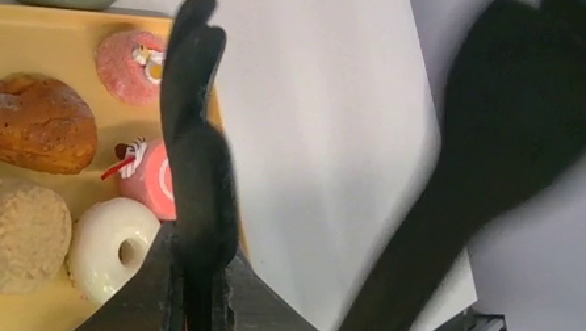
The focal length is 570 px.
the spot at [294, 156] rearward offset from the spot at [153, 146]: 168 millimeters
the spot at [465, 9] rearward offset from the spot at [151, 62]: 409 millimeters
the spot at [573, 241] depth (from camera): 749 millimeters
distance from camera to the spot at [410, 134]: 718 millimeters
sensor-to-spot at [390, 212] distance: 657 millimeters
